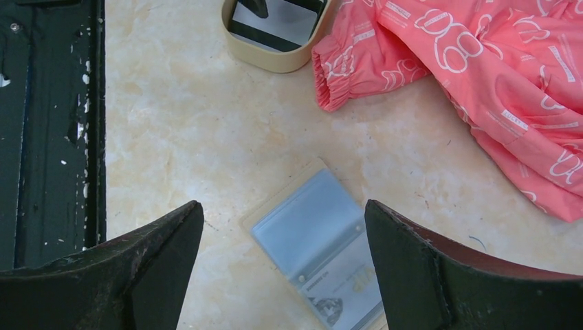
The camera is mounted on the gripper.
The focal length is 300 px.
Q: How far from the camera would you say the card holder at (323,234) is?
A) 0.182 m
B) 0.283 m
C) 0.075 m
D) 0.117 m
A: B
Q: How far would I have to move to get from the card holder at (323,234) to the spot at (482,210) in a straight line?
A) 0.116 m
B) 0.166 m
A: B
Q: How far away from the viewer does the spot at (469,128) sit?
A) 0.161 m
B) 0.321 m
A: B
Q: Tell me the distance from the camera to the spot at (21,263).
A) 0.079 m
B) 0.147 m
C) 0.277 m
A: C
Q: Could you estimate how far the spot at (562,133) is from the camera?
A) 0.167 m
B) 0.070 m
C) 0.259 m
D) 0.108 m
A: C
